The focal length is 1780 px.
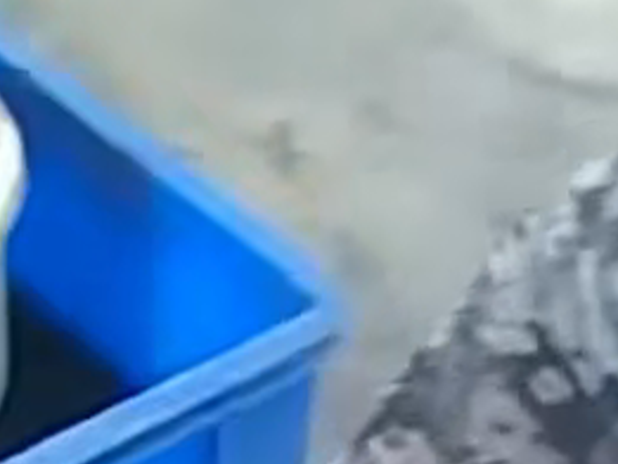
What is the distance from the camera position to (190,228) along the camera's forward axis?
0.78 m

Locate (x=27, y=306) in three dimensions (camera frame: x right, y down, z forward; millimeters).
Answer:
(-132, 35, 831)

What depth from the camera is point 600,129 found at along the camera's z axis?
2428 mm

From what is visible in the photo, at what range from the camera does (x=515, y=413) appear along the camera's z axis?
1.144 ft

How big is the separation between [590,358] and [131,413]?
33.6 centimetres

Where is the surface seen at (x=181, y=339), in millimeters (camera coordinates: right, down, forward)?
(-59, 50, 827)

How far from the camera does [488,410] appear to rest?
352 mm

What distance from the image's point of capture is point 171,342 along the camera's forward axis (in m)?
0.83

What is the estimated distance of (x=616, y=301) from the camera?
330mm

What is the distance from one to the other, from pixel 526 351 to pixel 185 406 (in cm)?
32.4

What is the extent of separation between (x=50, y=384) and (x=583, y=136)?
1.64 metres

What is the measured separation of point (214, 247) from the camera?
780 mm

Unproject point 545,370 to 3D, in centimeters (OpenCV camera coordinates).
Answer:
(4.6, 2.7, 34.8)

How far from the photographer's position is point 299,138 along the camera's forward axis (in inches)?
84.06

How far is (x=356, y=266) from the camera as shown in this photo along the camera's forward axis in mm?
1772
